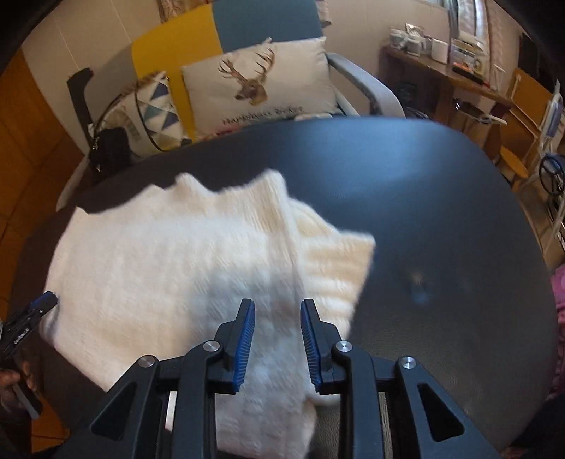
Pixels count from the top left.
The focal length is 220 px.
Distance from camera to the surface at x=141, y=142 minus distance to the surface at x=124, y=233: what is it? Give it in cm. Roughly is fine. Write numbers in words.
Forty-four centimetres
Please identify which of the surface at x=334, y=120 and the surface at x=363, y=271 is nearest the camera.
The surface at x=363, y=271
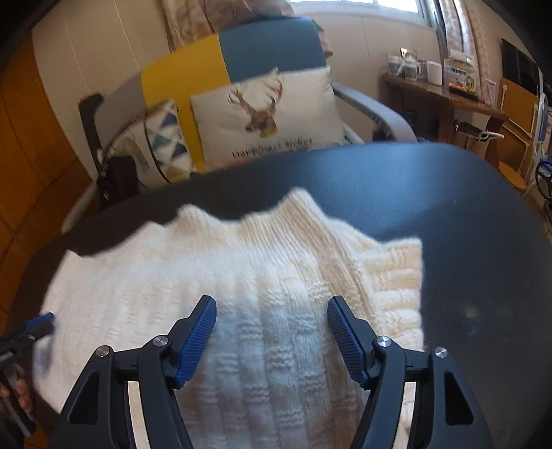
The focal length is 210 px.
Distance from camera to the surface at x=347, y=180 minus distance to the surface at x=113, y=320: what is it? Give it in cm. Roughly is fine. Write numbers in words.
Eleven centimetres
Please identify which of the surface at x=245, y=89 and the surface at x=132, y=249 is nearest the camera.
The surface at x=132, y=249
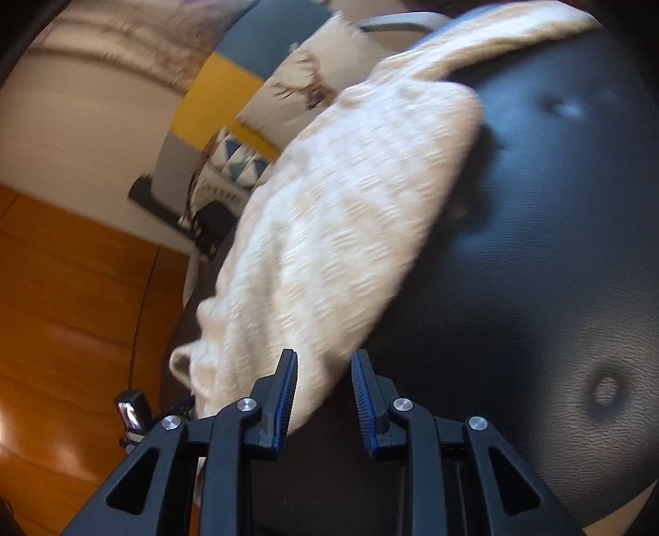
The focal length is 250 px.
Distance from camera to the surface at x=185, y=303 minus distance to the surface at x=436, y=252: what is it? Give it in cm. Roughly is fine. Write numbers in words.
Seventy-four centimetres
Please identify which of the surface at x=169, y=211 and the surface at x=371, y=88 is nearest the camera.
The surface at x=371, y=88
